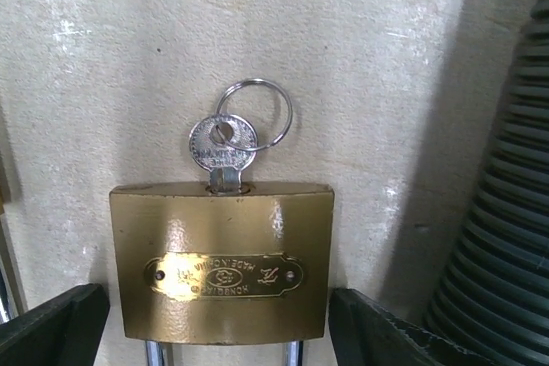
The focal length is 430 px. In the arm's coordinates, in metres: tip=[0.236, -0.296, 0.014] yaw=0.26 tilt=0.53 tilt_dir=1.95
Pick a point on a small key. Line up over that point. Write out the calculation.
Small key: at (221, 160)
Going straight down, the gripper lands at: (216, 296)
Error right in the image ≈ 0.002 m
Error up in the image ≈ 0.047 m
Image right, in the arm's axes = (cos(yaw), sin(yaw)) = (cos(0.26), sin(0.26)) = (0.966, 0.257)
Image up, in the arm's axes = (-sin(yaw), cos(yaw)) = (-0.257, 0.966)
Move = error right · image right + error up · image up = 0.002 · (0.966, 0.257) + 0.047 · (-0.257, 0.966) = (-0.010, 0.046) m
Target = tip + move = (0.236, -0.296) + (-0.010, 0.046) = (0.226, -0.250) m
Length of the move = √((-0.010)² + 0.046²) = 0.047 m
Lined up before the move (within 0.02 m)? 0.047 ≥ 0.02, so no
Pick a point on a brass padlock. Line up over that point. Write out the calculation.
Brass padlock: at (224, 242)
Going straight down, the gripper lands at: (216, 296)
Error right in the image ≈ 0.004 m
Error up in the image ≈ 0.025 m
Image right, in the arm's axes = (cos(yaw), sin(yaw)) = (cos(0.26), sin(0.26)) = (0.966, 0.257)
Image up, in the arm's axes = (-sin(yaw), cos(yaw)) = (-0.257, 0.966)
Move = error right · image right + error up · image up = 0.004 · (0.966, 0.257) + 0.025 · (-0.257, 0.966) = (-0.003, 0.025) m
Target = tip + move = (0.236, -0.296) + (-0.003, 0.025) = (0.233, -0.271) m
Length of the move = √((-0.003)² + 0.025²) = 0.025 m
Lined up before the move (within 0.02 m)? 0.025 ≥ 0.02, so no
